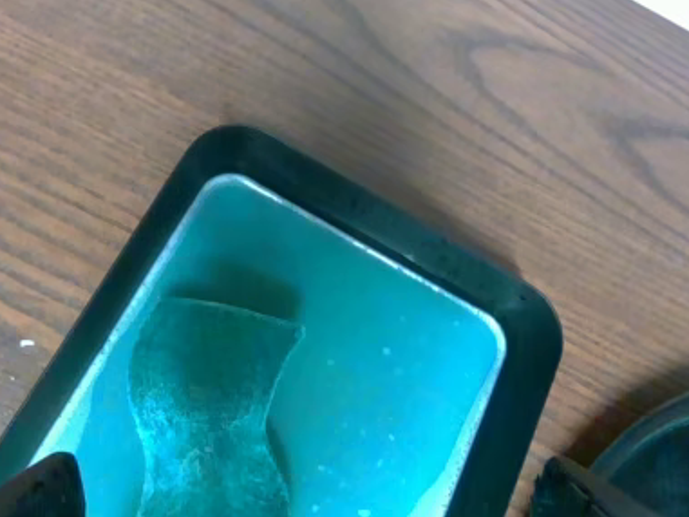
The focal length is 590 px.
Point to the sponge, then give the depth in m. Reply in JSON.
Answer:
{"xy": [201, 441], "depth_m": 0.223}

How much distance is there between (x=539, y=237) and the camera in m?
0.33

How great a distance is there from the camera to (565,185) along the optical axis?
1.138ft

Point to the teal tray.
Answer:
(396,407)

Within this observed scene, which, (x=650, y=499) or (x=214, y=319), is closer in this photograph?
(x=214, y=319)

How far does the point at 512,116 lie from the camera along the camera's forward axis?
0.35 metres

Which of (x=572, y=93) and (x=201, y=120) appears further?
(x=572, y=93)

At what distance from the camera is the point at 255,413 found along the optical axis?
23.5 centimetres

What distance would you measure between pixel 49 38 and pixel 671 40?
1.250 ft

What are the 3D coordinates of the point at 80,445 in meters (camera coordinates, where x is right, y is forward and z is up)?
(-0.108, 0.231, -0.077)

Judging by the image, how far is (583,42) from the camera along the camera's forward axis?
0.38m

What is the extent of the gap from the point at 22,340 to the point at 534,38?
1.084 feet

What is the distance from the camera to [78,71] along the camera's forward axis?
0.931 feet

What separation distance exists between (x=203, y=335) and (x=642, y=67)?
12.94 inches

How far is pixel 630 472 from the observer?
304 mm

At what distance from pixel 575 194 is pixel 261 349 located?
8.31 inches

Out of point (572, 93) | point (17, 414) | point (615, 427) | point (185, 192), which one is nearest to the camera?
point (17, 414)

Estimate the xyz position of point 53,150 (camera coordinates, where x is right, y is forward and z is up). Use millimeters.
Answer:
(-137, 270, 51)

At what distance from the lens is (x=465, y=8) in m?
0.36
